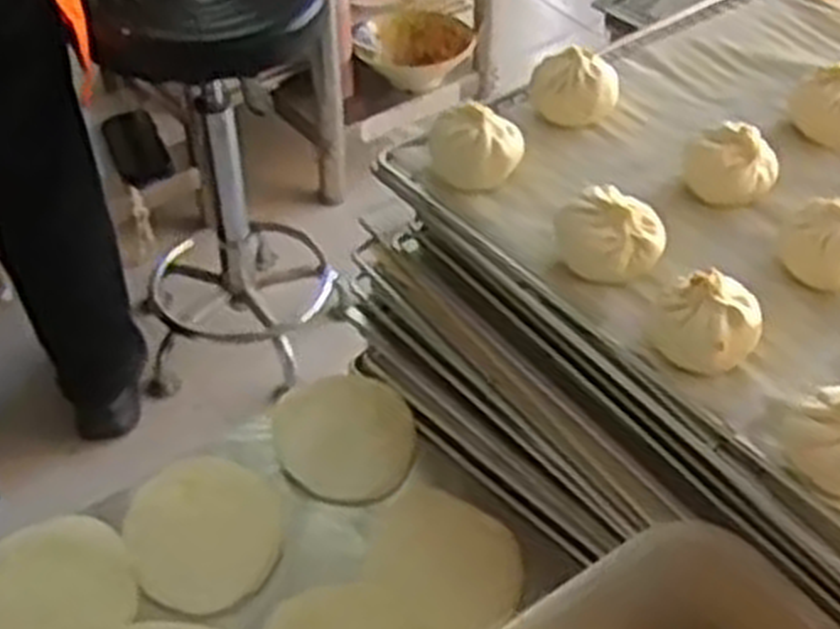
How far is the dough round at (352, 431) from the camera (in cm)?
75.0
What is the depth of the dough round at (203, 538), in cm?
68.7
